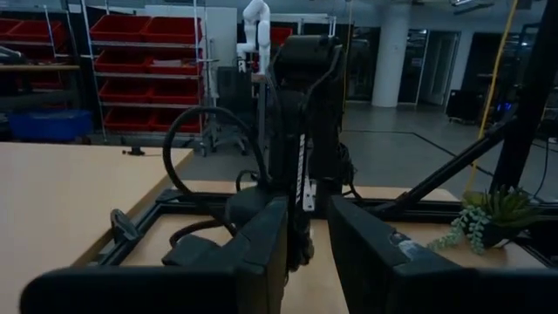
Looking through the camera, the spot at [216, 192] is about 0.675m away.
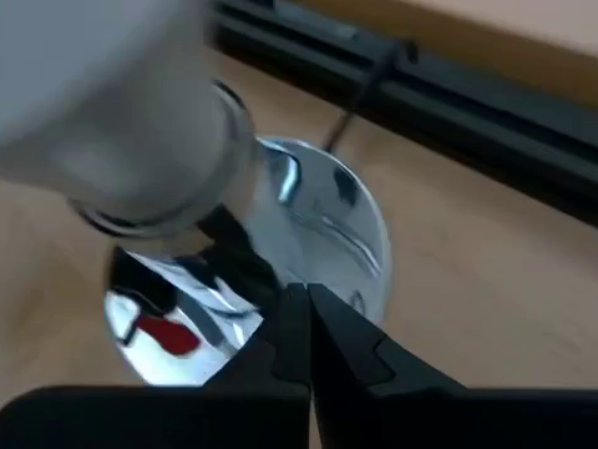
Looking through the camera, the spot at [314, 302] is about 0.091m away.
